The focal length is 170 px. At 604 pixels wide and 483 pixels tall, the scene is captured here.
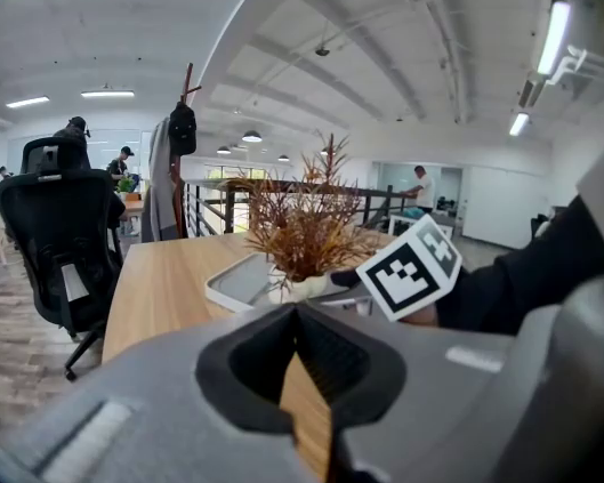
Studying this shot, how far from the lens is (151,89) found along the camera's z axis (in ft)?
7.364

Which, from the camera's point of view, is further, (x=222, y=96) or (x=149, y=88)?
(x=222, y=96)

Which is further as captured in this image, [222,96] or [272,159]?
[272,159]

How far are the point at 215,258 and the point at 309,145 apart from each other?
6.666 meters

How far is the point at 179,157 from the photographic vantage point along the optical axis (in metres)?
0.746

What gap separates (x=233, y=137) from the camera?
511.0 cm

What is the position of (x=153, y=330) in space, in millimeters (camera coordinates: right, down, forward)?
(-248, 163, 223)

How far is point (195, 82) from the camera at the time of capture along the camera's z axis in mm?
2451

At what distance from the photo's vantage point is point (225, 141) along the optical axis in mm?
5046

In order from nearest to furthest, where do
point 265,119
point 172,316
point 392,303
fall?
point 392,303, point 172,316, point 265,119

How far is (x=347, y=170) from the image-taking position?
586.8 cm

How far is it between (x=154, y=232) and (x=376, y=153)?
6511 mm

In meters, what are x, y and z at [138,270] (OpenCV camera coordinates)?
(-0.444, 0.094, 0.360)

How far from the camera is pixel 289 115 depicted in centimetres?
479.4

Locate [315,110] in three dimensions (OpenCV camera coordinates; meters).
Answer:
(0.510, -4.120, 4.522)

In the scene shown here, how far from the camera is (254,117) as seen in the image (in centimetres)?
436.8

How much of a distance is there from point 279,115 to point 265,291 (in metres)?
6.125

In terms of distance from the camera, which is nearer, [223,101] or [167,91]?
[167,91]

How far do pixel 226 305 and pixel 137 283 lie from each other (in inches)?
9.69

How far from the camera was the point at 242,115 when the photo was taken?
13.883 feet

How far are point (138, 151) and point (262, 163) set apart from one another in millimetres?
4168

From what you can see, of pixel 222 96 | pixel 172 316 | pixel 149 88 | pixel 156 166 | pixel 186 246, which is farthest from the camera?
pixel 222 96

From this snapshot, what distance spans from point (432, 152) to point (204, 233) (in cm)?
677.5
